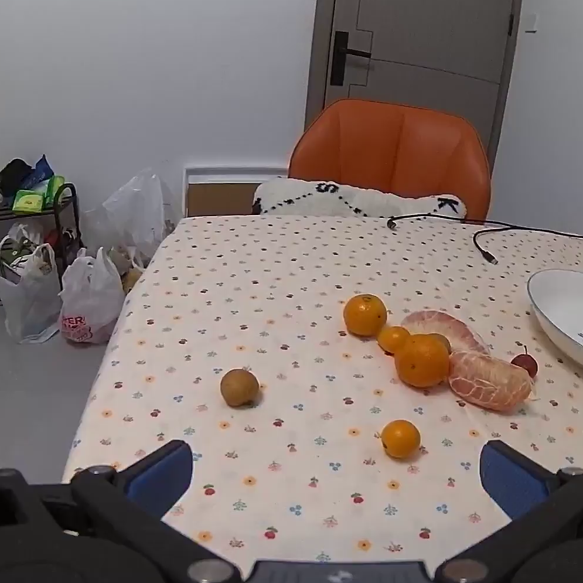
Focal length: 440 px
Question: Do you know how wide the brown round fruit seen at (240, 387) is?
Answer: 0.03 m

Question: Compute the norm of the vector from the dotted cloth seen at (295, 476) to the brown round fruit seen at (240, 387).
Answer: 0.08 m

